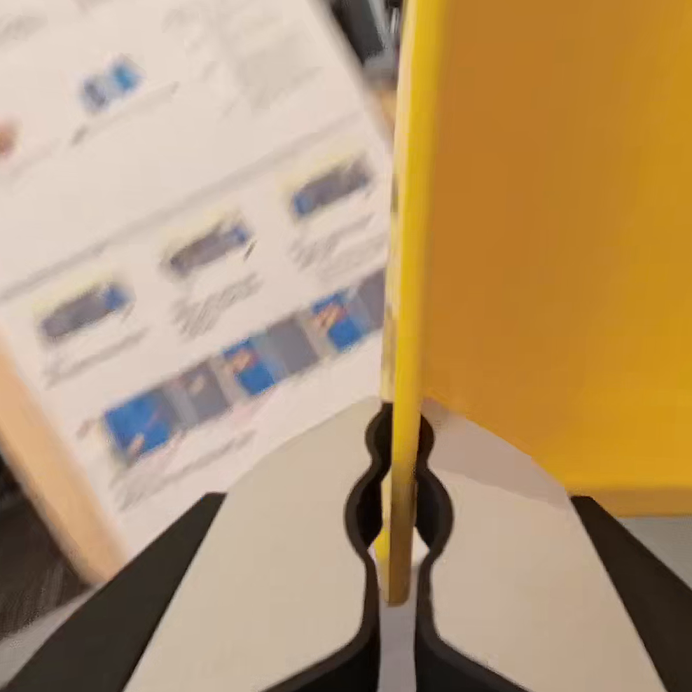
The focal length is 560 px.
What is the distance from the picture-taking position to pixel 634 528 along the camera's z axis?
37.0 centimetres

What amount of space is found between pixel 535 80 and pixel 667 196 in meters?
0.058

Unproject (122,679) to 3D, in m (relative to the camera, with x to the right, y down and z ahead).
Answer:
(-0.026, 0.039, 0.063)

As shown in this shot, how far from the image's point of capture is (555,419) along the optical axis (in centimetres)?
19.7

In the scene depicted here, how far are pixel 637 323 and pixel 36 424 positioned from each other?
0.348m

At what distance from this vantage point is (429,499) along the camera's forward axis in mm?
94

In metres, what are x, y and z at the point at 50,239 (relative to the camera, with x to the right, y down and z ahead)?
(-0.179, -0.058, 0.388)

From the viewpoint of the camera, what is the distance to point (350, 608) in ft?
0.230

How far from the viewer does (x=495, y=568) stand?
7.4cm

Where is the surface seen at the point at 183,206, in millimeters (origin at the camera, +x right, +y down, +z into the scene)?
(-99, -81, 393)

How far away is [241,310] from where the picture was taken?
0.383 metres

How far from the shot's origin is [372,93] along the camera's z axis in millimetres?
407

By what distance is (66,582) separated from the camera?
72.44 inches

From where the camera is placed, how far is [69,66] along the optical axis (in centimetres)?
41.0
